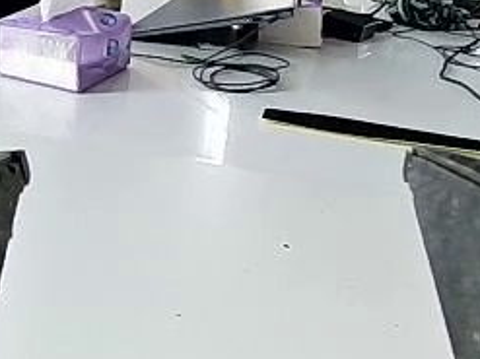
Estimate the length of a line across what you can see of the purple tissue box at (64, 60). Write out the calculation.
Actual size ≈ 7.4 cm
Edge pixels: (64, 14), (64, 88)
Size in pixels = 88 − 14 = 74 px
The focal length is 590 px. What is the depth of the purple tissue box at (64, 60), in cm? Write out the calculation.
Depth = focal length × actual size / size in pixels = 590 × 7.4 / 74 = 59.0 cm
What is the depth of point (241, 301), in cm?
31.9
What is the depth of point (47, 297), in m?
0.305
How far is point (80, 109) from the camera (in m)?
0.544
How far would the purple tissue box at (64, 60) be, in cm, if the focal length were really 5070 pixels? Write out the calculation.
Depth = focal length × actual size / size in pixels = 5070 × 7.4 / 74 = 507.0 cm
